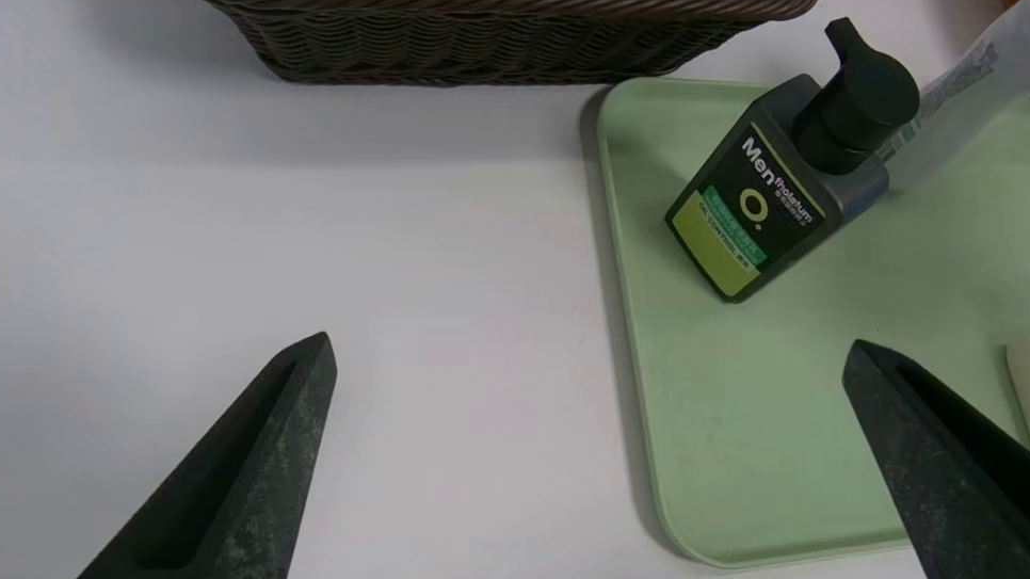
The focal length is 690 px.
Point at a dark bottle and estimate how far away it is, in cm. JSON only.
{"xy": [790, 178], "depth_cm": 28.3}
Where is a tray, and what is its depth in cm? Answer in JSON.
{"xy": [1013, 253], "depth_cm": 42.1}
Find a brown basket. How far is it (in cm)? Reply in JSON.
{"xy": [331, 36], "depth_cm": 30.8}
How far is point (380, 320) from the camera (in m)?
0.33
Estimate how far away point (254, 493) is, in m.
0.08
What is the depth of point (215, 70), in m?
0.35
